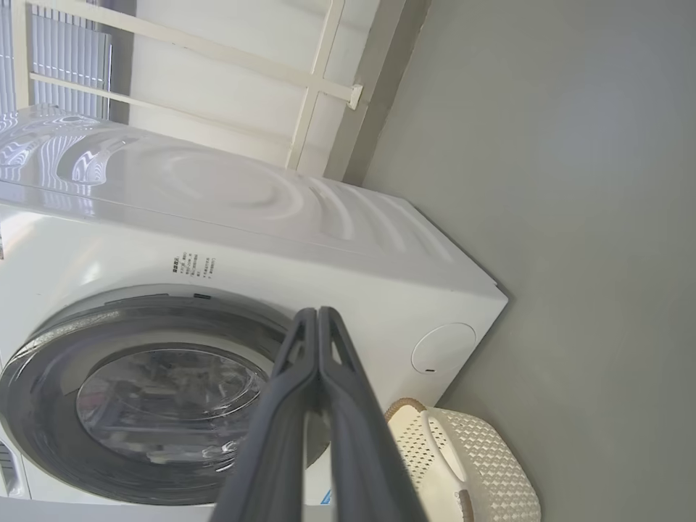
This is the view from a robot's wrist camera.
Could you estimate how far the point at (x=447, y=196) is from the camera?
=> About 75 centimetres.
From where this photo was taken, how far away is the point at (x=558, y=441)?
=> About 47 centimetres.
Report the depth value at the point at (x=209, y=135).
=> About 108 centimetres.
What distance separates the point at (x=554, y=445) from the camera?
=> About 47 centimetres.
